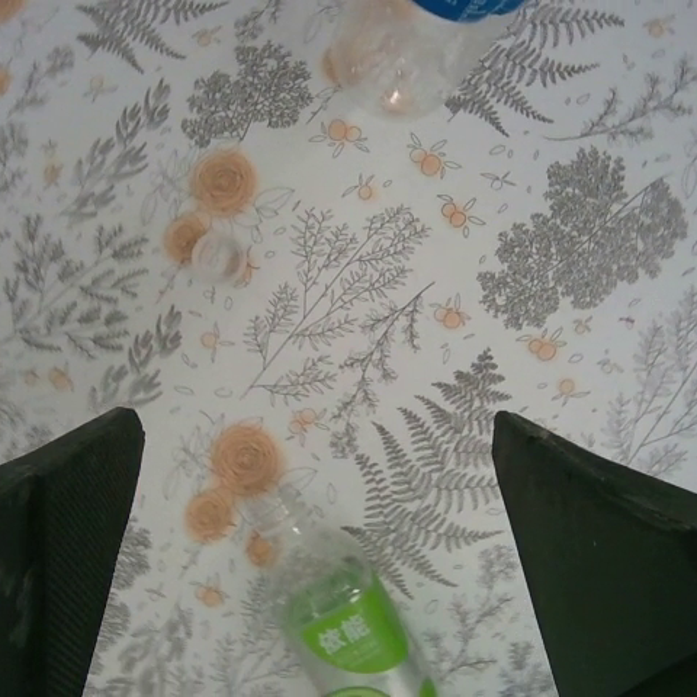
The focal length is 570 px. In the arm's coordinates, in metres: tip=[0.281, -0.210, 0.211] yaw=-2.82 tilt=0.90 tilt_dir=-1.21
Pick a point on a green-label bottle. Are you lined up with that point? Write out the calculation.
Green-label bottle: at (341, 617)
Spot straight below the gripper: (334, 389)
Offset right in the picture ~ 0.004 m
Offset up in the picture ~ -0.116 m
Picture right, in the arm's axes = (cos(yaw), sin(yaw)) = (cos(-2.82), sin(-2.82)) = (-0.949, -0.316)
Picture up, in the arm's axes = (-sin(yaw), cos(yaw)) = (0.316, -0.949)
Move = offset right * picture right + offset up * picture up = 0.004 * (-0.949, -0.316) + (-0.116) * (0.316, -0.949) = (-0.040, 0.109) m
Goal = tip + move = (0.281, -0.210) + (-0.040, 0.109) = (0.241, -0.101) m
Distance to move = sqrt((-0.040)**2 + 0.109**2) = 0.116 m
Lined up (within 0.02 m)? 0.116 >= 0.02, so no
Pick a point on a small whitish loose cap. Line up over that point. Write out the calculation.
Small whitish loose cap: at (215, 259)
Spot straight below the gripper: (334, 389)
Offset right in the picture ~ -0.073 m
Offset up in the picture ~ 0.081 m
Picture right, in the arm's axes = (cos(yaw), sin(yaw)) = (cos(-2.82), sin(-2.82)) = (-0.949, -0.316)
Picture up, in the arm's axes = (-sin(yaw), cos(yaw)) = (0.316, -0.949)
Move = offset right * picture right + offset up * picture up = -0.073 * (-0.949, -0.316) + 0.081 * (0.316, -0.949) = (0.095, -0.054) m
Goal = tip + move = (0.281, -0.210) + (0.095, -0.054) = (0.376, -0.264) m
Distance to move = sqrt(0.095**2 + (-0.054)**2) = 0.109 m
Already lined up (within 0.02 m)? 0.109 >= 0.02, so no
